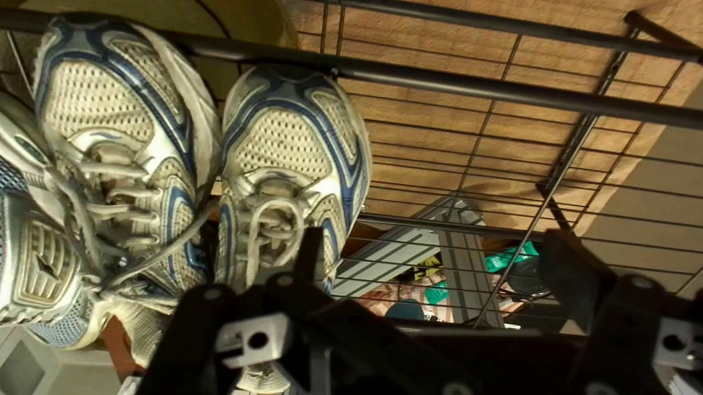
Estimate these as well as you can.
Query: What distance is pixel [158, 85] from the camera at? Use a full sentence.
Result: Seen from the camera, pixel [158, 85] lies at a depth of 22.9 cm.
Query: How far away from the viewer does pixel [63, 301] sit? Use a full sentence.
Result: From the viewpoint of this photo, pixel [63, 301] is 32.6 cm away.
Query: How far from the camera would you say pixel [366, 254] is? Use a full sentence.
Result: From where the picture was taken, pixel [366, 254] is about 80.4 cm away.
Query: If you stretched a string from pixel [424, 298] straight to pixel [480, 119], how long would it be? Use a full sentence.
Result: As the crow flies, pixel [424, 298] to pixel [480, 119] is 42.1 cm.
